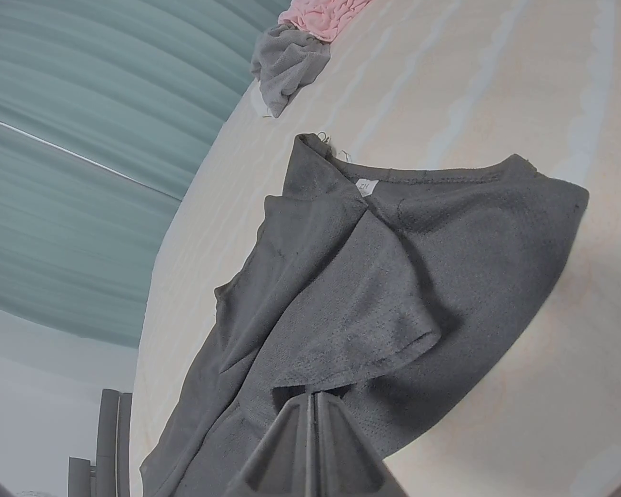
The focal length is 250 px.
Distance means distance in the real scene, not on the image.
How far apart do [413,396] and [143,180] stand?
181.1cm

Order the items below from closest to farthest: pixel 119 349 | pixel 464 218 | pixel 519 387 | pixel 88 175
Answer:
1. pixel 519 387
2. pixel 464 218
3. pixel 88 175
4. pixel 119 349

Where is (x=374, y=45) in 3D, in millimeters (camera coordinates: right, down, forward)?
(77, -248, 252)

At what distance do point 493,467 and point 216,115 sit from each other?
1.75 meters

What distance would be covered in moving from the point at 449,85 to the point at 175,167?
1.69 metres

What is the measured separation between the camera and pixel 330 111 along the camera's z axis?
263 mm

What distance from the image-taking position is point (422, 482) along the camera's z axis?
0.232 feet

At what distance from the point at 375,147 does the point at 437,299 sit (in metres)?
0.13

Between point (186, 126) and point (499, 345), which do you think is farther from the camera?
point (186, 126)

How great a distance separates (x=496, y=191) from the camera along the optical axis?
0.09m

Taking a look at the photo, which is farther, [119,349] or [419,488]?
[119,349]

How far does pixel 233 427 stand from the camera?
16.0 cm

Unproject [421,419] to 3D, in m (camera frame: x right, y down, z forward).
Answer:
(0.045, 0.067, 0.080)

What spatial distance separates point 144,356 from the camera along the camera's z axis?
0.65 m

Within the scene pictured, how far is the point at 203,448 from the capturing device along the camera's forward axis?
18.7 cm

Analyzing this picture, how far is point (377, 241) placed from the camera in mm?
126

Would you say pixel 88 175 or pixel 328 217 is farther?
pixel 88 175

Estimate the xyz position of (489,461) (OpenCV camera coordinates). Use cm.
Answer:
(6.7, 7.7, 5.9)

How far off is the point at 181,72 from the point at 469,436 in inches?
69.75

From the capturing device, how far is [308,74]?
354mm

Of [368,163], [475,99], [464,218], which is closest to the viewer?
[464,218]

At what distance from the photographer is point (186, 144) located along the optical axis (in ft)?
4.65

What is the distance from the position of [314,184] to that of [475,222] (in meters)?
0.13
